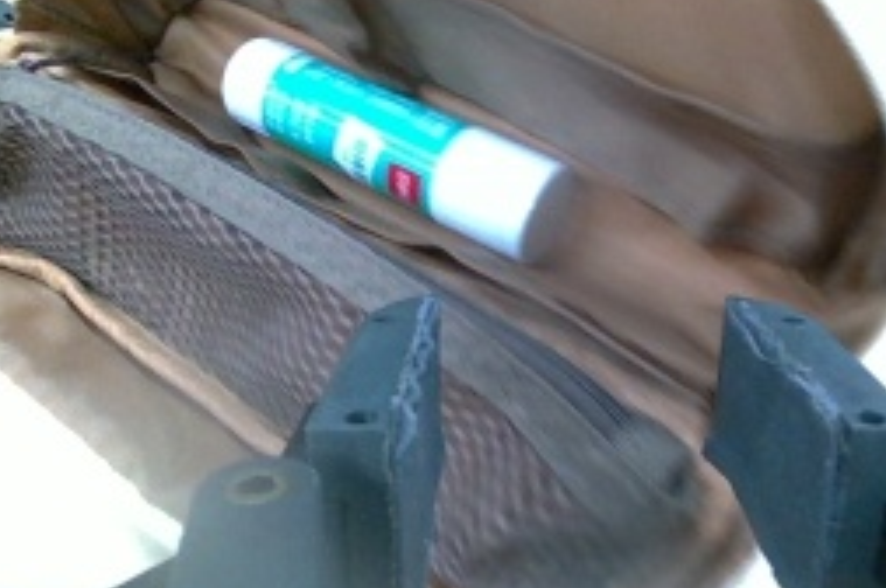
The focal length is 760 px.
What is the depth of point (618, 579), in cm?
12.0
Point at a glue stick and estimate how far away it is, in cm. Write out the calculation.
Location: (439, 162)
Edges: (375, 186), (417, 101)
Span in pixels = sqrt((417 - 375)^2 + (186 - 101)^2) = 95 px
Real span ≈ 2.4 cm
Depth = focal length * real span / span in pixels = 760 * 2.4 / 95 = 19.2 cm
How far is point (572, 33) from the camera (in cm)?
13.2
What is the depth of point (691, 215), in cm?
15.9
